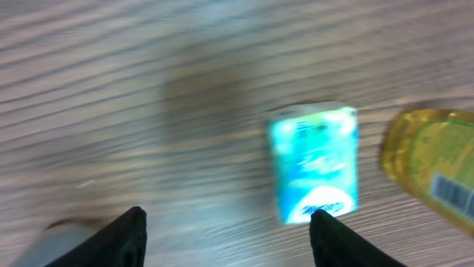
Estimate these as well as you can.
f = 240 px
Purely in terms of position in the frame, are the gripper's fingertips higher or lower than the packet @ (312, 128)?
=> Lower.
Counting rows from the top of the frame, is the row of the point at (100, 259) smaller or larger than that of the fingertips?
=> Larger.
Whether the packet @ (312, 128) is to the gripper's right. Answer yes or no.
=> Yes.
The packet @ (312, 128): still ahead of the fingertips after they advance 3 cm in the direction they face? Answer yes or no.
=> Yes.
